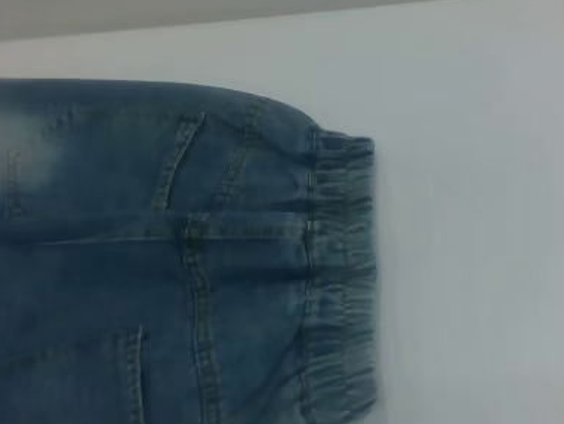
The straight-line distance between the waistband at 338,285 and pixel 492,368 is 10.2 cm.
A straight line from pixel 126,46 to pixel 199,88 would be 10.4 cm long.
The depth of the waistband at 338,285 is 53.5 cm.
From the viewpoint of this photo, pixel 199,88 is 68.9 cm away.
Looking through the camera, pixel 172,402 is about 48.5 cm away.
